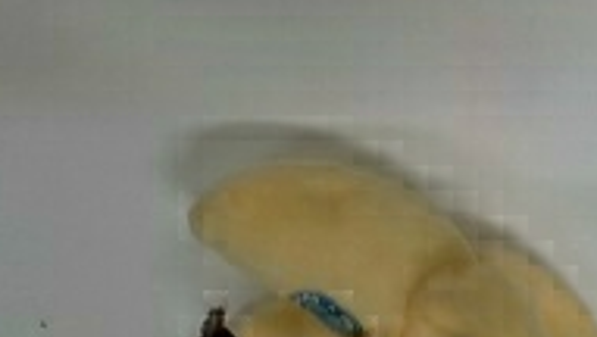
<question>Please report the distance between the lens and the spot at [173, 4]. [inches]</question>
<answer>11.0 in, roughly.</answer>
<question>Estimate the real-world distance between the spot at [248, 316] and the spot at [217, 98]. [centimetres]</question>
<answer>Just about 6.4 cm.</answer>
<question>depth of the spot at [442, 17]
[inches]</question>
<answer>It's 11.2 in away.</answer>
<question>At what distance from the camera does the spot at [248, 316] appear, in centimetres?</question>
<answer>Close to 27.3 cm.</answer>
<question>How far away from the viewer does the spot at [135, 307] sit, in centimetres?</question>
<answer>Maybe 27.2 cm.</answer>
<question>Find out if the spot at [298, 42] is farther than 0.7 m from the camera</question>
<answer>Nope</answer>
